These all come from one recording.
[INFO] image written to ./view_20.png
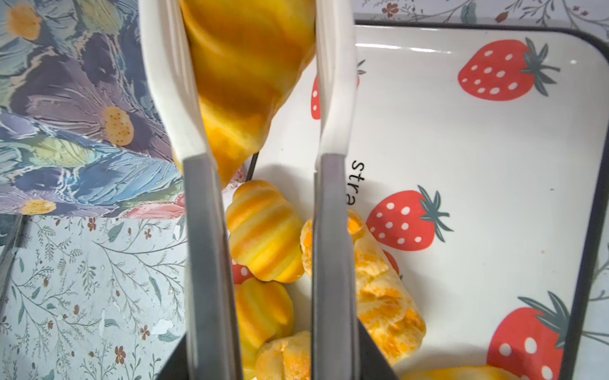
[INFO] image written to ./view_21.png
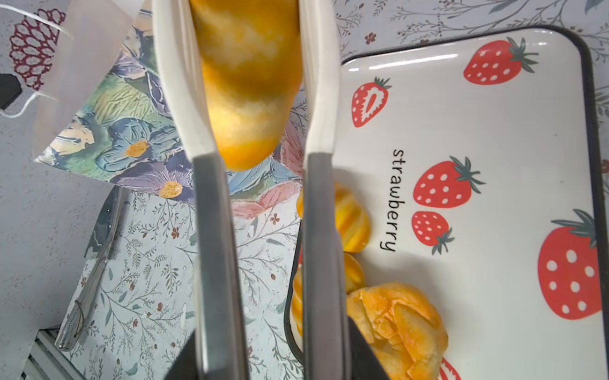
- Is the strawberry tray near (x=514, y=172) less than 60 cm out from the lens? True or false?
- True.
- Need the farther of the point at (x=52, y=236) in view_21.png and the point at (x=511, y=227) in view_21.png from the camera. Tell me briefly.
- The point at (x=52, y=236) in view_21.png sits farther back.
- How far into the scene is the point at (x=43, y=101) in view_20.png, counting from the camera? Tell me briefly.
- Estimated at 15.7 cm.
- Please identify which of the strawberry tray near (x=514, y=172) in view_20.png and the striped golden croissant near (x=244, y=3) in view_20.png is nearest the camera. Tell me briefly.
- The striped golden croissant is closer.
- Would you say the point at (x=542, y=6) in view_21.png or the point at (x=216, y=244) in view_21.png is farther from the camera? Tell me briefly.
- The farther one is the point at (x=542, y=6) in view_21.png.
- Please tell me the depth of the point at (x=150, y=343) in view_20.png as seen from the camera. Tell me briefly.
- 36.2 cm or so.
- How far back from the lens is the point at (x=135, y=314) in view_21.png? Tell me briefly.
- The point at (x=135, y=314) in view_21.png sits about 50.8 cm away.
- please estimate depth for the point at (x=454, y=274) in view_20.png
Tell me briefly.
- The point at (x=454, y=274) in view_20.png sits about 26.0 cm away.
